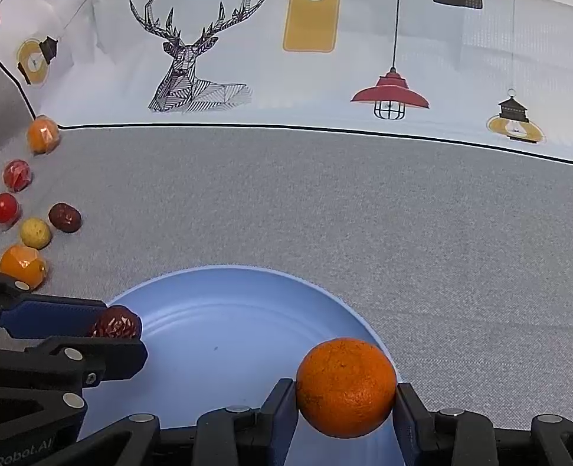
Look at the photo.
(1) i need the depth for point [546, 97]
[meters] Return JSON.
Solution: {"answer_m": 0.426}
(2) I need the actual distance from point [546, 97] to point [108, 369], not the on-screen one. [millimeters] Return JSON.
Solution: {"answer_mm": 499}
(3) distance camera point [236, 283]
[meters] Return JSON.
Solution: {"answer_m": 0.266}
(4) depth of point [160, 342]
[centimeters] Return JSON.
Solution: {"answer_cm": 25.7}
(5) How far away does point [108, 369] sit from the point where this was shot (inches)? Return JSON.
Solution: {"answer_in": 6.5}
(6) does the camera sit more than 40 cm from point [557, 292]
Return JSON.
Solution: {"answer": false}
